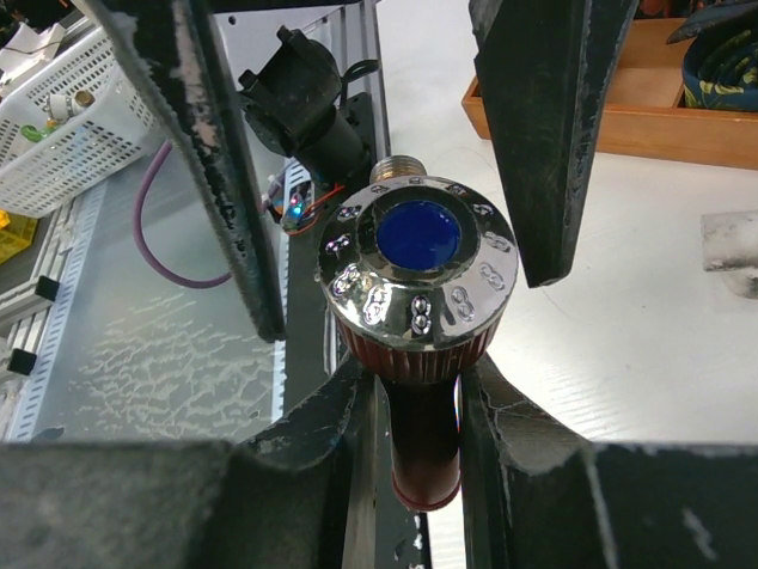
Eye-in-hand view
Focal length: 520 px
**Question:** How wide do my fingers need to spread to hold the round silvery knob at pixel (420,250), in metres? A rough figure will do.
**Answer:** roughly 0.04 meters

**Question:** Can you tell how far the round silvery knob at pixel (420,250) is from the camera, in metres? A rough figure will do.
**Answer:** roughly 0.09 meters

